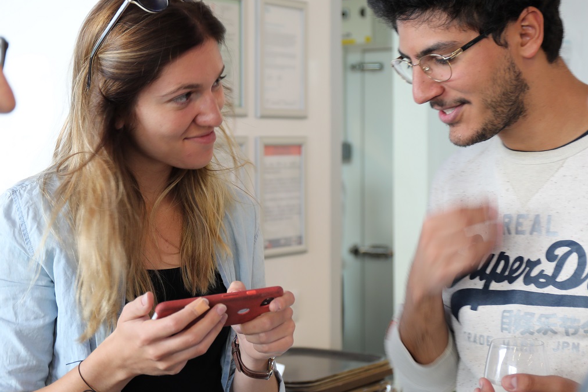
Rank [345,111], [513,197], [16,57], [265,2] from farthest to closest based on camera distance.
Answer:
1. [345,111]
2. [265,2]
3. [16,57]
4. [513,197]

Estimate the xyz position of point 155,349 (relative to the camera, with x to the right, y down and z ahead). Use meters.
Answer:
(-0.23, 0.25, 1.33)

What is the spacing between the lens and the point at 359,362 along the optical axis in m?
2.85

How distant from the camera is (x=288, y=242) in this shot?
3.39m

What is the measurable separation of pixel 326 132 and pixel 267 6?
2.15ft

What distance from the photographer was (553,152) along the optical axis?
5.07 ft

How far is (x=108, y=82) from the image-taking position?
1613 millimetres

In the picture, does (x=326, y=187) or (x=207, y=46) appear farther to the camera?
(x=326, y=187)

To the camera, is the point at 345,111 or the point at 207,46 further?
the point at 345,111

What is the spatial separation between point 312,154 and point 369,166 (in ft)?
7.51

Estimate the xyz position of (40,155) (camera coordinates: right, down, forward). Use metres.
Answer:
(-0.85, -0.13, 2.66)

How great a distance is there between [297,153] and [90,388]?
2144 millimetres

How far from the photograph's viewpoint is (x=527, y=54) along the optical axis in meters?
1.60

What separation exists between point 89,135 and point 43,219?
217 mm

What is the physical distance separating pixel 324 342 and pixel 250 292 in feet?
7.31

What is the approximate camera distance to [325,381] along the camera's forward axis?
2574 mm

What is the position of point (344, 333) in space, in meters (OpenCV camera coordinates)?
(0.36, 0.98, 5.83)

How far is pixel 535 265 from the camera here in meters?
1.50

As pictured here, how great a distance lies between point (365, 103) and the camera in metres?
5.77

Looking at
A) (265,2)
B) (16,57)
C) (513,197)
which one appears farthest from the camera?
(265,2)

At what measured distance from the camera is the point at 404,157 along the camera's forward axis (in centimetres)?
482

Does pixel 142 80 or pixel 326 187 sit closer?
pixel 142 80

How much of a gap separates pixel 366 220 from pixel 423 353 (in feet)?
13.6
